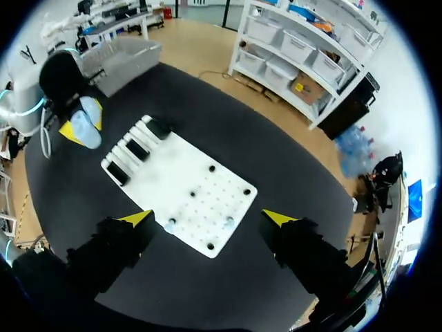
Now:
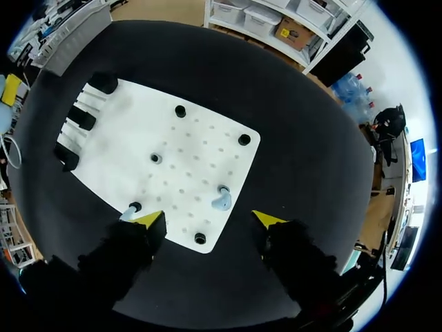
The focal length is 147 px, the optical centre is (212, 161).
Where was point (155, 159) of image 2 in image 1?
[192, 195]
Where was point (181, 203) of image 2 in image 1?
[203, 224]
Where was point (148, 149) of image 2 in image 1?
[187, 188]
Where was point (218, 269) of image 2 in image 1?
[217, 272]
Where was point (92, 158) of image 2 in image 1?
[142, 182]
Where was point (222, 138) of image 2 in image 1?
[234, 189]
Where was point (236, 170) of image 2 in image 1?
[239, 209]
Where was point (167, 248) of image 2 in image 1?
[186, 252]
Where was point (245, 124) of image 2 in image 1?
[249, 182]
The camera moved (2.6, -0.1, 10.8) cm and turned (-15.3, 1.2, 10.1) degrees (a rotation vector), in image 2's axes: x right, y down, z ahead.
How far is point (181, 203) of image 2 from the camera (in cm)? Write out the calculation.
Match in image 1: (203, 224)
Lens distortion: small
Corrected for the turn = (203, 224) rotated by (15.3, -1.2, -10.1) degrees = (208, 182)
Parallax in x = 208 - 181 = 27 px
Pixels from centre = 208 - 212 = -4 px
Depth = (focal length * move right - pixels from centre * move ahead) / parallax = (147 * 2.6 - (-4) * 10.8) / 27 = (382.2 - (-43.2)) / 27 = 425.4 / 27 = 15.8 cm
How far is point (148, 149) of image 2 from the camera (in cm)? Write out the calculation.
Match in image 1: (187, 188)
Lens distortion: too large to triangulate
Depth ≈ 15.6 cm
